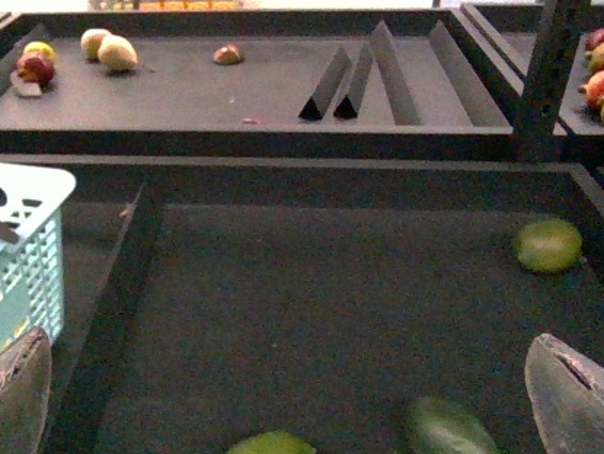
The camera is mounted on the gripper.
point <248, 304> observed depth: 28.2 in
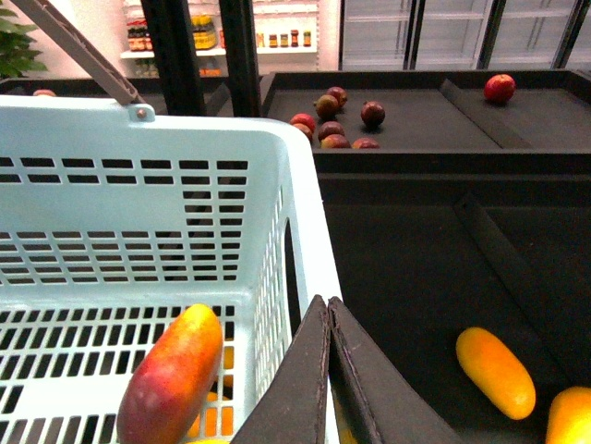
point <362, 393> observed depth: 2.6 in
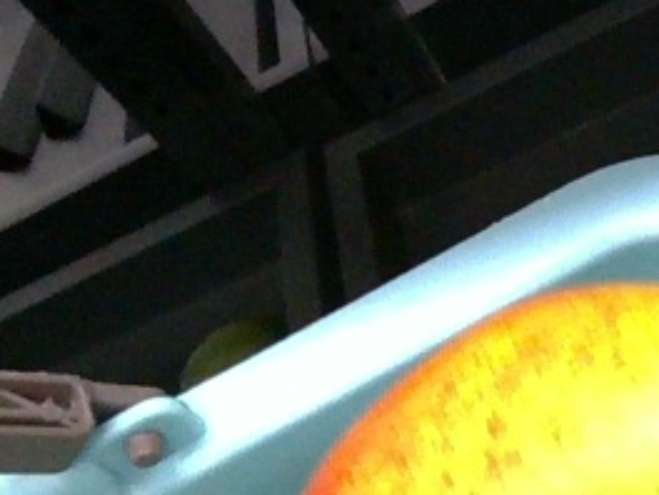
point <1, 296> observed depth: 32.2 in
